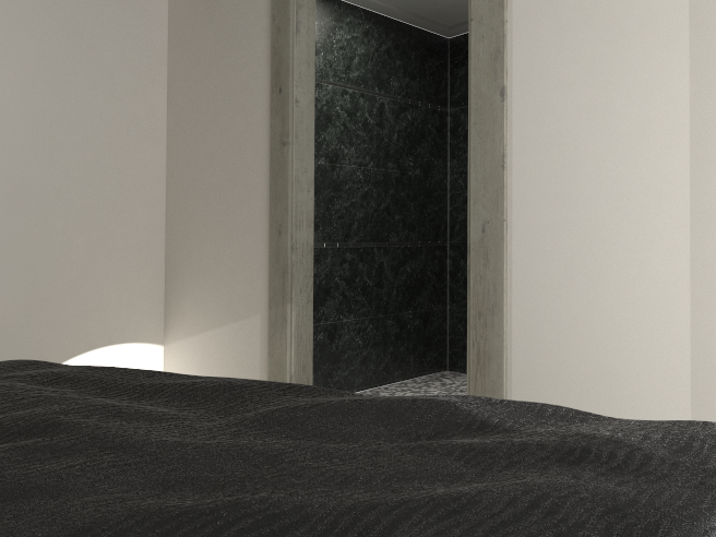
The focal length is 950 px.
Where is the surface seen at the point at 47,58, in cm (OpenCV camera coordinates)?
(-150, -104, 495)

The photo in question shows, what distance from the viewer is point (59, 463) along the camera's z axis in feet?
5.09

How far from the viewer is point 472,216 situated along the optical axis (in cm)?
394

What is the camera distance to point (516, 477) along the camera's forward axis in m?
1.36

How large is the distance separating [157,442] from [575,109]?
2467 mm

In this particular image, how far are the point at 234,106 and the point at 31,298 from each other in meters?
1.35

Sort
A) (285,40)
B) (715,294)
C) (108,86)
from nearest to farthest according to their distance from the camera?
(715,294) → (285,40) → (108,86)

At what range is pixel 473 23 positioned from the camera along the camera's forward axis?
3911mm

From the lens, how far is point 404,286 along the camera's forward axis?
750 centimetres

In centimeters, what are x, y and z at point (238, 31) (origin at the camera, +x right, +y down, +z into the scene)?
(-61, -124, 508)

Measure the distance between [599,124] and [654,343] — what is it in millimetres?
861

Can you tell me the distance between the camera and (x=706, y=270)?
333 centimetres

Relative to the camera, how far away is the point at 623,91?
3505 mm

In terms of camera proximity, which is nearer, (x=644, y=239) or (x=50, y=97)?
(x=644, y=239)

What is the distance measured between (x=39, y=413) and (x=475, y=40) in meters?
2.56

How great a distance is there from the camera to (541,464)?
1441 millimetres

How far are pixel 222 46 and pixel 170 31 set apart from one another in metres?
0.49

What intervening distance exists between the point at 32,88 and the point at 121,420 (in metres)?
3.41

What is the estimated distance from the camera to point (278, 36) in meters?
4.82

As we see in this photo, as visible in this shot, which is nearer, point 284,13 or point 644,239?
point 644,239

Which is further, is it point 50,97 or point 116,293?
point 116,293

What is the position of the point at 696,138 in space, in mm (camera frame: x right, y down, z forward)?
(1234, -475, 3335)

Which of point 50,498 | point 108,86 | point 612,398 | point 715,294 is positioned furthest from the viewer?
point 108,86
